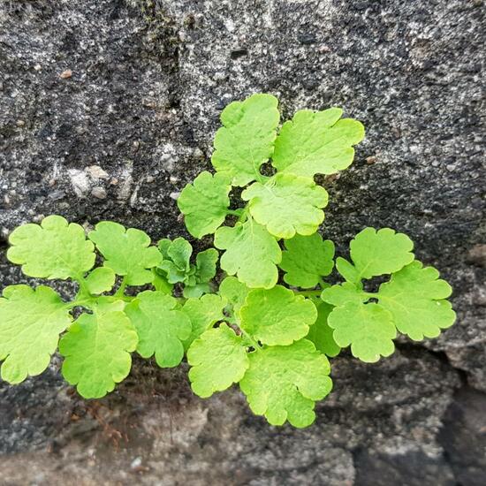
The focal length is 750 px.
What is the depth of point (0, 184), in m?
0.331
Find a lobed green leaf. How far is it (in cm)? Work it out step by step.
Position in the image: (246, 138)
Endpoints: (231, 183), (262, 94)
Size in pixels = √((262 - 231)² + (183 - 94)²) = 94 px
True size ≈ 3.7 cm
Distance from the camera = focal length · true size / size in pixels = 750 · 3.7 / 94 = 29.5 cm
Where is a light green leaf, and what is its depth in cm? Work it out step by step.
Position in the image: (286, 383)
Endpoints: (248, 402), (328, 361)
Size in pixels = √((328 - 248)² + (402 - 361)²) = 90 px
True size ≈ 3.6 cm
Distance from the camera = focal length · true size / size in pixels = 750 · 3.6 / 90 = 30.0 cm
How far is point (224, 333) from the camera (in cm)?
30.4
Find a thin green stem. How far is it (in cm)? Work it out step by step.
Position in the image: (308, 292)
Endpoints: (293, 292), (322, 291)
Size in pixels = √((322 - 293)² + (292 - 291)²) = 29 px
True size ≈ 1.2 cm
Distance from the camera = focal length · true size / size in pixels = 750 · 1.2 / 29 = 31.0 cm
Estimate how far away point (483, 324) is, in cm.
36.9
